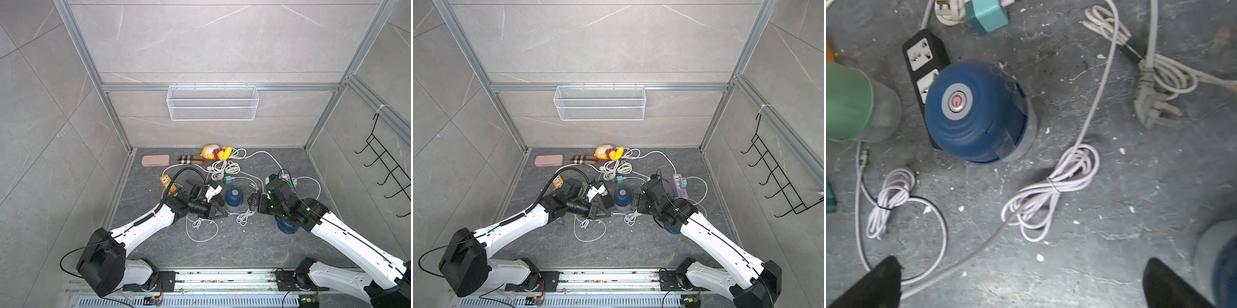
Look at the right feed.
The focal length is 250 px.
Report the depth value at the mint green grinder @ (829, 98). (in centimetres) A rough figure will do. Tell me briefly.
That's 25 cm.
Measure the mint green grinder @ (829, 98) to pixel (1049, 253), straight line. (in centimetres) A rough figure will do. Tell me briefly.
It's about 29 cm.
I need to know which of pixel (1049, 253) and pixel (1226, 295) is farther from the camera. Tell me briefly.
That would be pixel (1049, 253).
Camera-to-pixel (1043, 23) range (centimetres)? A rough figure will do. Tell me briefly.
About 30 cm.
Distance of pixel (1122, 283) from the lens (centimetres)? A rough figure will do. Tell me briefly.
Estimated at 26 cm.
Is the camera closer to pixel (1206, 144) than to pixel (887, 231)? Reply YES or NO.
YES.
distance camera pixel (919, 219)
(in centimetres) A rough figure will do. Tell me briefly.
Looks like 34 cm.
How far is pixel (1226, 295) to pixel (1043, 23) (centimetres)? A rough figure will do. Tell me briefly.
Around 30 cm, point to point.
